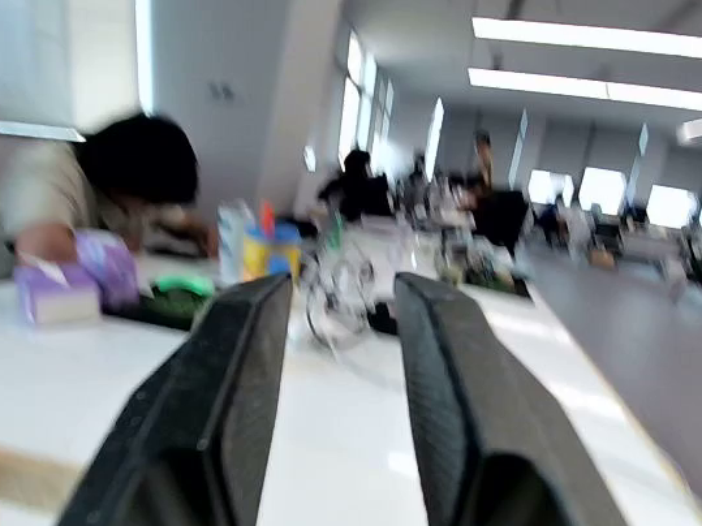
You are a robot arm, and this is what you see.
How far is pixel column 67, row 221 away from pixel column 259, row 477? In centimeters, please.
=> 97.9 centimeters
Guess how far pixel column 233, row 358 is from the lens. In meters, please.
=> I'd estimate 0.060 meters.
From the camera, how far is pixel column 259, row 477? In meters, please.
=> The depth is 0.069 meters.
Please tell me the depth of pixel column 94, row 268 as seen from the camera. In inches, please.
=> Roughly 27.7 inches from the viewpoint.
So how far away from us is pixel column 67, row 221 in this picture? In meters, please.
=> Estimated at 0.832 meters.
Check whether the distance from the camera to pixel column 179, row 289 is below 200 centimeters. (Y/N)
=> Y
